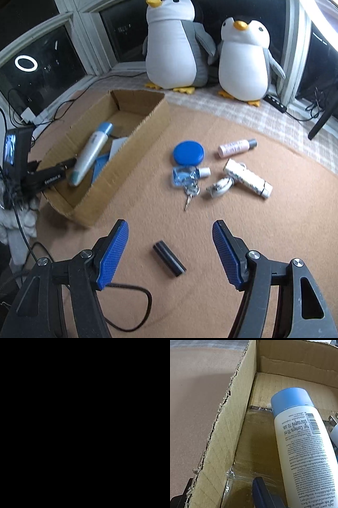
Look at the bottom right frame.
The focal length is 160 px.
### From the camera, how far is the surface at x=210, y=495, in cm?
It's roughly 8.7 cm from the lens.

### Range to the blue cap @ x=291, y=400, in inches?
5.9 in from the camera.

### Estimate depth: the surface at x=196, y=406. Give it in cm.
Its depth is about 18.7 cm.

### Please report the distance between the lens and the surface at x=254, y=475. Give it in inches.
The camera is 5.3 in from the surface at x=254, y=475.

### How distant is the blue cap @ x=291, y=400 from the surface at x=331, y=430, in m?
It's about 0.063 m.

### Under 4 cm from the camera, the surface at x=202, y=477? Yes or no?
no

